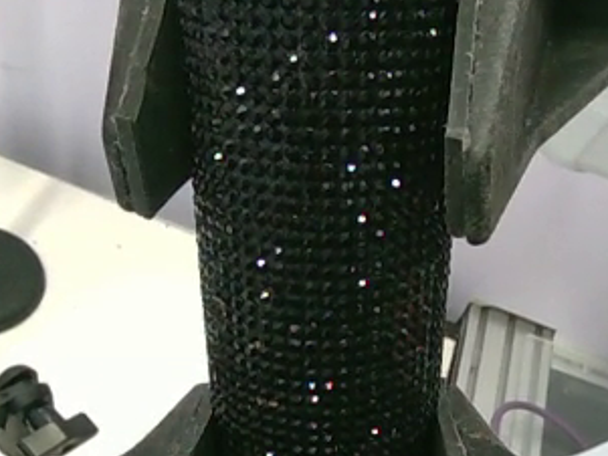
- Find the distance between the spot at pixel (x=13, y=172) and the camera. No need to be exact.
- 0.77 meters
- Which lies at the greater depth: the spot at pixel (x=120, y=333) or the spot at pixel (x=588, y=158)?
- the spot at pixel (x=120, y=333)
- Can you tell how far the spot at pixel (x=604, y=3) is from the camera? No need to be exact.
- 0.14 meters
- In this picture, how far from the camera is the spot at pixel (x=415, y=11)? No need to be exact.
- 0.10 meters
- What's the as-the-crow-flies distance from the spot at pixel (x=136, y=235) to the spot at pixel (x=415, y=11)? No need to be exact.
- 0.68 meters
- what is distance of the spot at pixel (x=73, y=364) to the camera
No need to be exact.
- 0.64 meters
